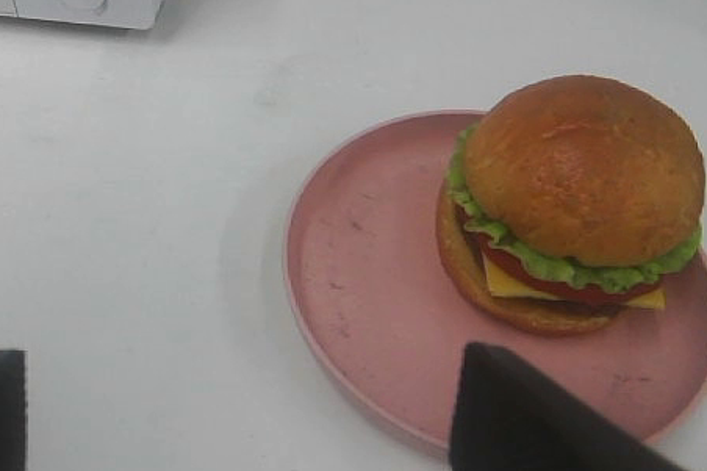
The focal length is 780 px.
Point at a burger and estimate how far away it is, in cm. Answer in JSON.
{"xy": [573, 191], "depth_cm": 33.9}
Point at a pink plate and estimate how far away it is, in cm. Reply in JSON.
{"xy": [385, 319], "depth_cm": 39.8}
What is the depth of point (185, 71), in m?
0.52
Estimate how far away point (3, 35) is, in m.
0.54
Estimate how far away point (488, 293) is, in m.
0.38
